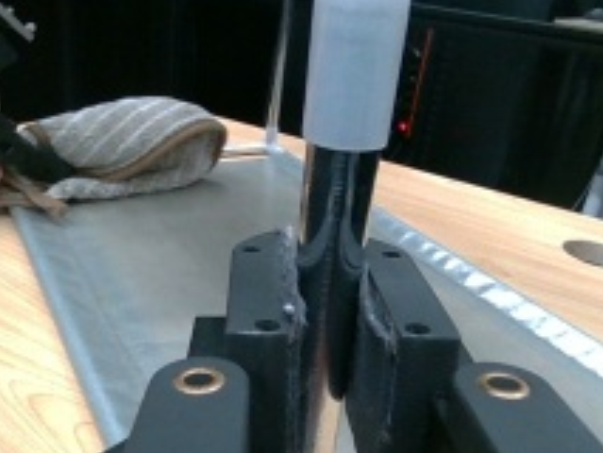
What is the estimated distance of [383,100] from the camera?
84 mm

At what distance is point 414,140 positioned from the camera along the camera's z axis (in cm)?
213.9

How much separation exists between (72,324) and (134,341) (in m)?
0.038

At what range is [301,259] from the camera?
0.092 meters

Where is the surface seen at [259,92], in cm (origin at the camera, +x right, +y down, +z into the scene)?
(-11.2, -34.4, 160.7)

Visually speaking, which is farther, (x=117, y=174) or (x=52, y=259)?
(x=117, y=174)

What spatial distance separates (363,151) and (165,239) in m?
0.359

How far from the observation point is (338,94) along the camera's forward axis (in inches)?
3.26

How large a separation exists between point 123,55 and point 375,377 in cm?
159.5

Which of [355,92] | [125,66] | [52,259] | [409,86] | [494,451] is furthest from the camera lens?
[409,86]

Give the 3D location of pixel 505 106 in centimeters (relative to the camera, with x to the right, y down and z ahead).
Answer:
(53.2, -31.4, 167.5)

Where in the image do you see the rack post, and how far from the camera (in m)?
(343, 196), 0.087 m

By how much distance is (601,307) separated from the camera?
0.408 metres

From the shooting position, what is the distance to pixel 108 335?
0.316 meters

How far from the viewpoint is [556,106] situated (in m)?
1.790

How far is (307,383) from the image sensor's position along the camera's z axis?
0.303 feet

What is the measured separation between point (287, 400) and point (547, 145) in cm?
188.7

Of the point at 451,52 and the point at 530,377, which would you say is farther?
the point at 451,52
